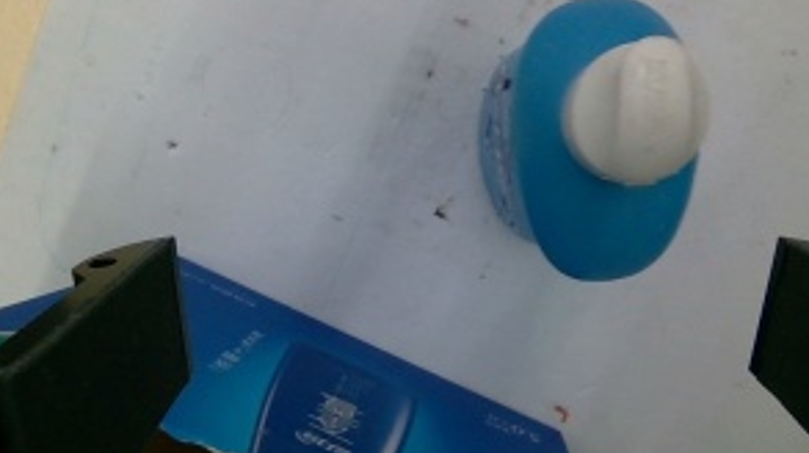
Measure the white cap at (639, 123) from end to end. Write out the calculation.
Physical span ≈ 3.2 cm
Edge pixels: (604, 53), (666, 176)
Span in pixels = √((666 − 604)² + (176 − 53)²) = 138 px
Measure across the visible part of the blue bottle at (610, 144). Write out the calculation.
Physical span ≈ 6.6 cm
Edge pixels: (514, 54), (683, 213)
Span in pixels = √((683 − 514)² + (213 − 54)²) = 232 px
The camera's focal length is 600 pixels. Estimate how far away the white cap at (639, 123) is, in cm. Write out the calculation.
Depth = focal length × physical span / span in pixels = 600 × 3.2 / 138 = 13.9 cm
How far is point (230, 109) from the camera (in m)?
0.331
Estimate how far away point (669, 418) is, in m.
0.343
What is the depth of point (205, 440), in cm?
18.6
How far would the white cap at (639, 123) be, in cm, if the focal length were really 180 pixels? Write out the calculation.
Depth = focal length × physical span / span in pixels = 180 × 3.2 / 138 = 4.2 cm
